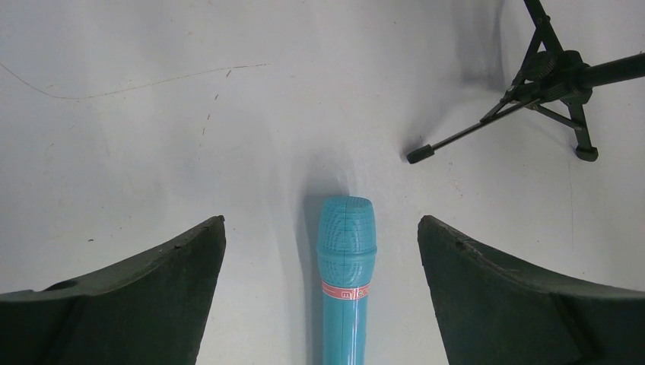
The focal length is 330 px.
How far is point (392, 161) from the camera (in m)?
0.275
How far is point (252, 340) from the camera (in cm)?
25.8
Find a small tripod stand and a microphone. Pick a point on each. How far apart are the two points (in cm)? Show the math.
Small tripod stand: pixel (563, 79), depth ≈ 22.4 cm
Microphone: pixel (345, 247), depth ≈ 22.5 cm
Gap across the image ≈ 19.0 cm
Depth gap = 22.5 − 22.4 = 0.1 cm
Distance = √(gap across the image² + depth gap²) = √(19.0² + 0.1²) = 19.0 cm
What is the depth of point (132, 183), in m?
0.228
